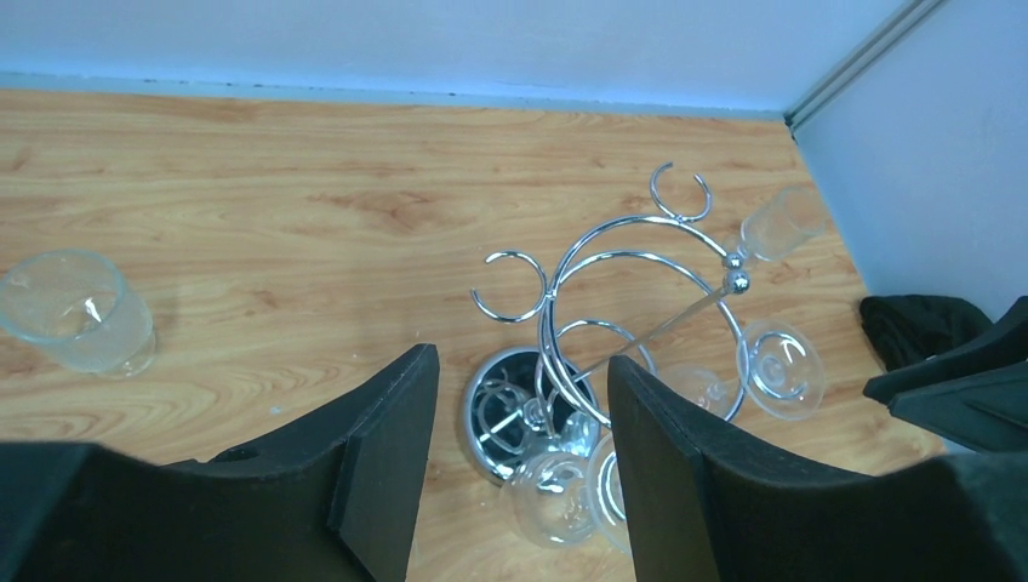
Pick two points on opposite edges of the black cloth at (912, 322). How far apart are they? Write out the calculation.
Actual span: about 13.7 cm
Endpoints: (868, 337), (969, 304)
Apparent span = sqrt((969 - 868)^2 + (337 - 304)^2) = 106 px
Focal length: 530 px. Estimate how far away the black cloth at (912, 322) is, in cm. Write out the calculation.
Distance = focal length * actual span / apparent span = 530 * 13.7 / 106 = 68.5 cm
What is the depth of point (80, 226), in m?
0.464
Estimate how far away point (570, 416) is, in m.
0.518
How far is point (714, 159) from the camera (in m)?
0.786
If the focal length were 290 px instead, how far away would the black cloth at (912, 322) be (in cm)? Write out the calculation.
Distance = focal length * actual span / apparent span = 290 * 13.7 / 106 = 37.5 cm
